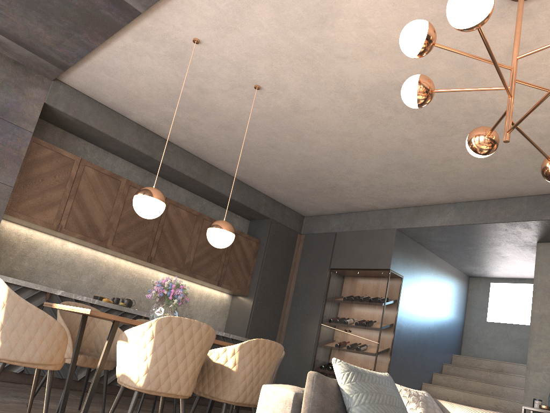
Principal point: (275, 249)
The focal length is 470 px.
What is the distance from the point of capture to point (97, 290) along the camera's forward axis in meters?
5.72

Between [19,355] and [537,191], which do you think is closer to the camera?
[19,355]

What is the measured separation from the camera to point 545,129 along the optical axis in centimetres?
402

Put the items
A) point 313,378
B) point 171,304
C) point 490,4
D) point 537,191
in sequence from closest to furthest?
point 490,4
point 313,378
point 171,304
point 537,191

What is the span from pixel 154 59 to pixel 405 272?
13.6 feet

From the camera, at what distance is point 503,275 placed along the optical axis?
743cm

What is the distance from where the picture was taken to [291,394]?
2380 mm

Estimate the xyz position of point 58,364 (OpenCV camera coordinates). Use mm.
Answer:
(-1286, 682, 2821)

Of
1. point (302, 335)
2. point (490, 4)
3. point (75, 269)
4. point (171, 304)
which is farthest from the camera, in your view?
point (302, 335)

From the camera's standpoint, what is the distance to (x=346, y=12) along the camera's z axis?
322 cm

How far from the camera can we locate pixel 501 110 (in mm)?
3898

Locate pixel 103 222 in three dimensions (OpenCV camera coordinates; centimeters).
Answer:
(-196, -31, 543)

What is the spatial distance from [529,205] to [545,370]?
1.85 metres

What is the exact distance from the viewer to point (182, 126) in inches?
214

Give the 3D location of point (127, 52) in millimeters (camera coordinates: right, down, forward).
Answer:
(-1319, -1759, 4228)

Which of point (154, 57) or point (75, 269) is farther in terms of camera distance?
point (75, 269)

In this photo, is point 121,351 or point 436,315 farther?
point 436,315

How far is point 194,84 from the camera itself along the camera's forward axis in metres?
4.51

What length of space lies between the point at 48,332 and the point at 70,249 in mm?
3011

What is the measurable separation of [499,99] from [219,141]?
305cm

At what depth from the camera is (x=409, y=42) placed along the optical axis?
2.48m

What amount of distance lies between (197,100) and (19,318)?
291 cm

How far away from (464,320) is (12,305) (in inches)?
272
